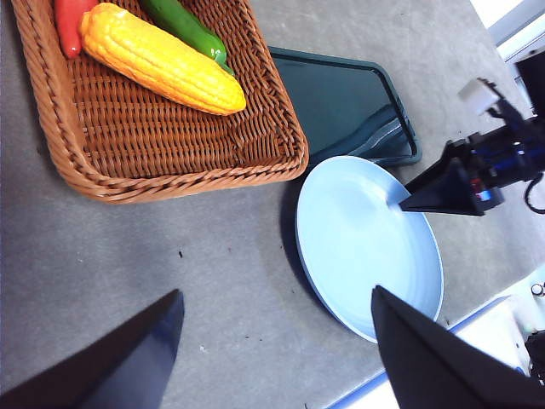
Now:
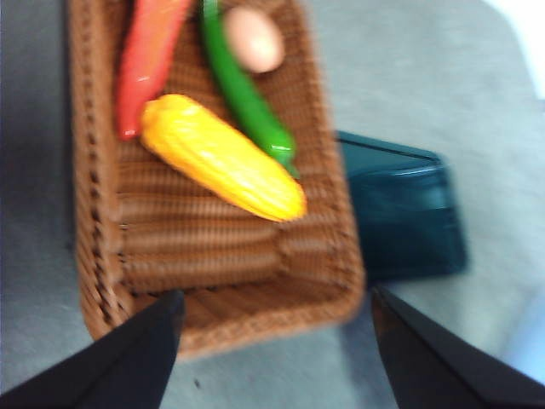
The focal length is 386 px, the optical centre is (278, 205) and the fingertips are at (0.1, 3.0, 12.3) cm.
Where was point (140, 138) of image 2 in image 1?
[83, 48]
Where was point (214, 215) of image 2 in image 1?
[168, 118]
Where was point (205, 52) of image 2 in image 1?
out of view
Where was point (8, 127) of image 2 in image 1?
out of view
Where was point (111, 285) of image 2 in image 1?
[78, 144]
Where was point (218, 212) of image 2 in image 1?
[171, 116]
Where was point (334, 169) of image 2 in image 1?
[267, 61]
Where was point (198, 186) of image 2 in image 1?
[148, 92]
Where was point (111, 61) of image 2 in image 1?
out of view
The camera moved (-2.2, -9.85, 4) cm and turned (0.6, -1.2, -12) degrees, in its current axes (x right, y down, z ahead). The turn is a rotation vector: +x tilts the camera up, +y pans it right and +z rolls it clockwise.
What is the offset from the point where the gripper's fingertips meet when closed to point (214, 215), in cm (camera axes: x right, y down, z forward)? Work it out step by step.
Match in image 1: (168, 118)
Lens distortion: small
With the camera's turn undone = (168, 118) rotated by (-0.6, 1.2, 12) degrees = (197, 103)
Shift in y = 103 - 215 = -112 px
Pixels from centre = 103 - 205 = -102 px
Depth = (focal length * move down - pixels from centre * move ahead) / shift = (386 * (-9.85) - (-102) * 4) / (-112) = (-3802.1 - (-408)) / (-112) = -3394.1 / (-112) = 30.3 cm
Right of the camera = (x - centre x) * depth / focal length = (214 - 278) * 30.3 / 386 = -5.0 cm
Down from the camera = (y - centre y) * depth / focal length = (215 - 205) * 30.3 / 386 = 0.8 cm
From the fingertips = (right, down, depth) - fingertips = (-5.0, 0.8, 30.3) - (0.1, 3.0, 12.3) = (-5.1, -2.2, 18.0) cm
If I closed now, would that point be between the fingertips? no
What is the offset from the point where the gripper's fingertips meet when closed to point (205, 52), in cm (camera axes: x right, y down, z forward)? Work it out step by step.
Match in image 1: out of view, so can't triangulate
Depth: about 32.7 cm
Right of the camera = (x - centre x) * depth / focal length = (205 - 278) * 32.7 / 386 = -6.2 cm
Down from the camera = (y - centre y) * depth / focal length = (52 - 205) * 32.7 / 386 = -13.0 cm
From the fingertips = (right, down, depth) - fingertips = (-6.2, -13.0, 32.7) - (0.1, 3.0, 12.3) = (-6.3, -16.0, 20.4) cm
If I closed now, would that point be between the fingertips? no
